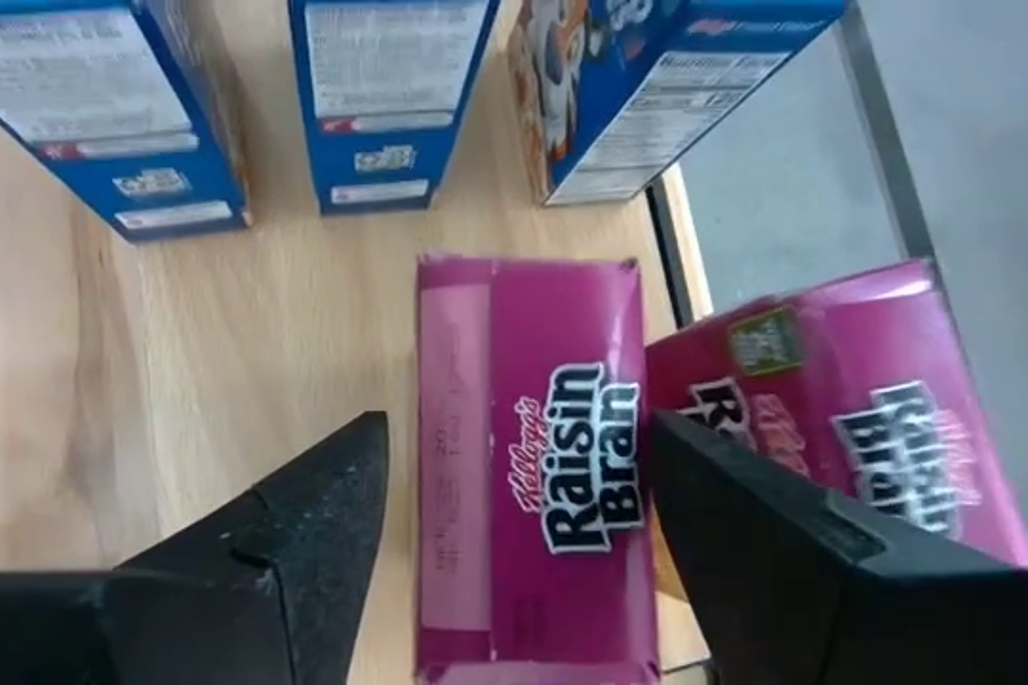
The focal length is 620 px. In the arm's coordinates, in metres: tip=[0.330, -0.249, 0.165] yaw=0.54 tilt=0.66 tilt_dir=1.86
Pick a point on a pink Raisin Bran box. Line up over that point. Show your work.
Pink Raisin Bran box: at (533, 457)
Going straight down, the gripper lands at: (533, 444)
Gap right in the picture ~ -0.002 m
Gap up in the picture ~ -0.003 m
Picture right, in the arm's axes = (cos(yaw), sin(yaw)) = (cos(0.54), sin(0.54)) = (0.858, 0.514)
Picture up, in the arm's axes = (-sin(yaw), cos(yaw)) = (-0.514, 0.858)
Move = gap right * picture right + gap up * picture up = -0.002 * (0.858, 0.514) + (-0.003) * (-0.514, 0.858) = (0.000, -0.004) m
Goal = tip + move = (0.330, -0.249) + (0.000, -0.004) = (0.330, -0.253) m
Distance to move = sqrt(0.000**2 + (-0.004)**2) = 0.004 m
Lined up to begin with (within 0.02 m)? 0.004 < 0.02, so yes
